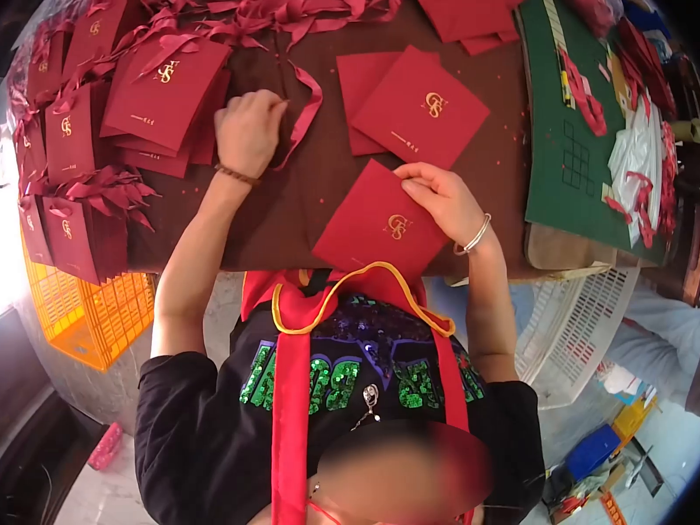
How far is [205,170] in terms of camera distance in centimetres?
32.3

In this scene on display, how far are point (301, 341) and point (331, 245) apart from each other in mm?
162

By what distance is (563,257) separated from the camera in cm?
38.1

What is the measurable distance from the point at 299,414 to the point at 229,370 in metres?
0.077

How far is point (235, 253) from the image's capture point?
0.373 meters

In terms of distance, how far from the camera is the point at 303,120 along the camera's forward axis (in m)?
0.307

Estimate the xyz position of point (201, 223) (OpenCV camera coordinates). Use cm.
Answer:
(-16.5, -4.4, 26.6)

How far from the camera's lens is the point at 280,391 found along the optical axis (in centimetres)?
16.6

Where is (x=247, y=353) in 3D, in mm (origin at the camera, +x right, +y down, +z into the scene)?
(-83, 74, 200)

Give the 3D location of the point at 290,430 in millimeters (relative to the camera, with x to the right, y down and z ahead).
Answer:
(-37, 108, 145)

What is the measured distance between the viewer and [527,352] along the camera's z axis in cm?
71.2

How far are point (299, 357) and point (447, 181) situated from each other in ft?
0.716

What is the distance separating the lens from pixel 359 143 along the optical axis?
31.9 centimetres

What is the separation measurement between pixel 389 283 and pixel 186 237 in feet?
0.762

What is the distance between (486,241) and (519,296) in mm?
564

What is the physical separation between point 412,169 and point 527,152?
23.6 centimetres

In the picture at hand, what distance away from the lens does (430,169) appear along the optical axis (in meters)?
0.267

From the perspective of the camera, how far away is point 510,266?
15.96 inches
